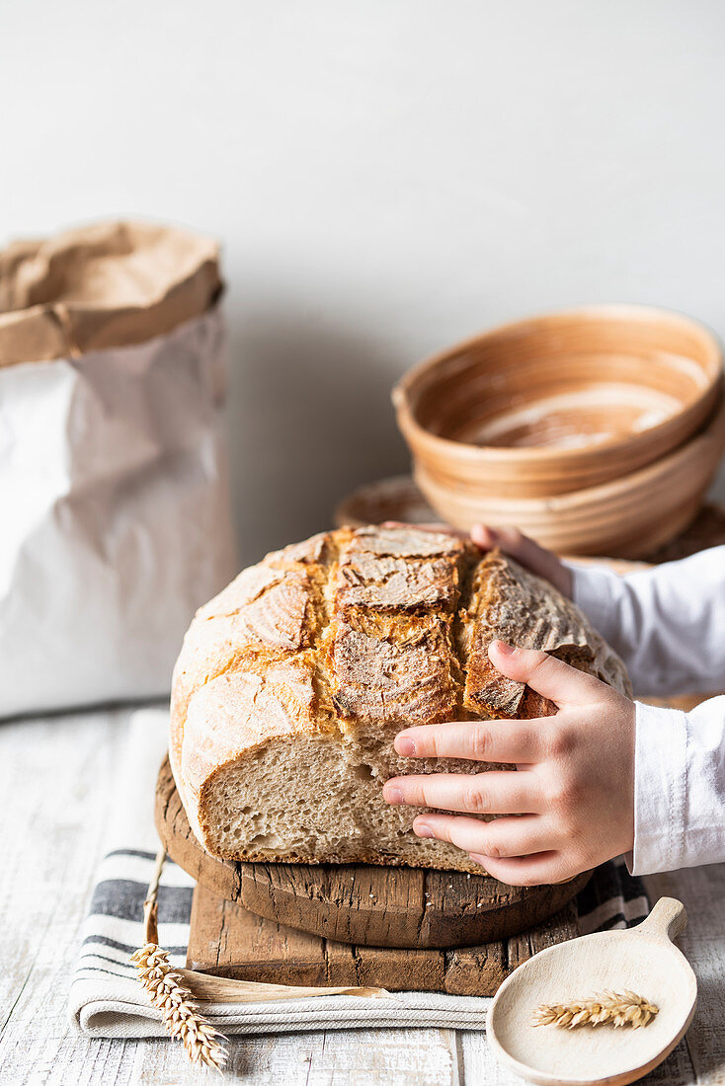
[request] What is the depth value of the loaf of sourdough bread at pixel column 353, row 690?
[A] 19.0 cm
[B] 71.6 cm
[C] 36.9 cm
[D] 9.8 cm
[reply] [B] 71.6 cm
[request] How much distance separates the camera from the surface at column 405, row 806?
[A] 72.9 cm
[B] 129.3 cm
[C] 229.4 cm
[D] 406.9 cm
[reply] [A] 72.9 cm
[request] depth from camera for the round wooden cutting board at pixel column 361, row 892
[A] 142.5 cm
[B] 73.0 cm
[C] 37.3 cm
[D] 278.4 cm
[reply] [B] 73.0 cm
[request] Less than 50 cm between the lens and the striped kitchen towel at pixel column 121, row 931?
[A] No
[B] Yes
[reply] [A] No
